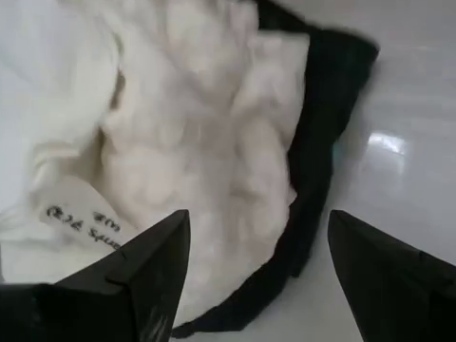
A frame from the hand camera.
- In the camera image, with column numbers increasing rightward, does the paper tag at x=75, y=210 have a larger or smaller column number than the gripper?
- smaller
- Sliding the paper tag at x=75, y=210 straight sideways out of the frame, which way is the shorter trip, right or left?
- left
